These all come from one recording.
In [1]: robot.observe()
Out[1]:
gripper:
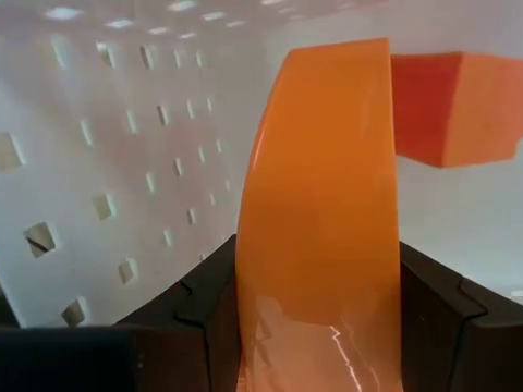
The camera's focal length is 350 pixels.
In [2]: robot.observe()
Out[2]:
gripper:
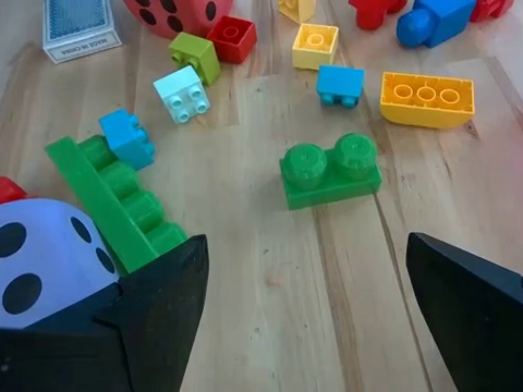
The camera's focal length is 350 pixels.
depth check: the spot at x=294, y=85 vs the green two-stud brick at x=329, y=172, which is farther spot at x=294, y=85
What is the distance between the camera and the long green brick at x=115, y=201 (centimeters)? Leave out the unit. 22.7
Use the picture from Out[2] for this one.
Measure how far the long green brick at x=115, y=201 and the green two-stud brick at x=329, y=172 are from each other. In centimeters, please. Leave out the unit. 13.5
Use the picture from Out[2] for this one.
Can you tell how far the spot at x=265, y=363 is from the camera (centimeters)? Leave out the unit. 20.1
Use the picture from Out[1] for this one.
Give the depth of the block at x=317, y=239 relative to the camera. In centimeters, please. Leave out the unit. 7.6
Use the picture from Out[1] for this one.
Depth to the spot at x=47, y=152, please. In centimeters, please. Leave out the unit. 8.4
